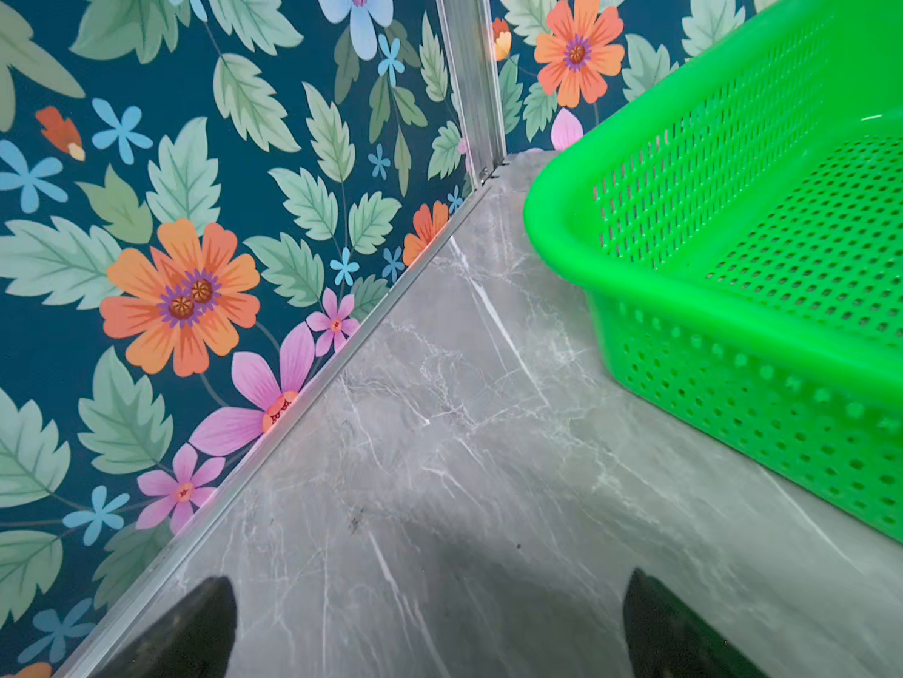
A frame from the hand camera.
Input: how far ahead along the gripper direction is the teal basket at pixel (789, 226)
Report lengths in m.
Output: 0.221 metres
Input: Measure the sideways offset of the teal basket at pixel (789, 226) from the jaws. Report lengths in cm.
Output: 23.8 centimetres to the right
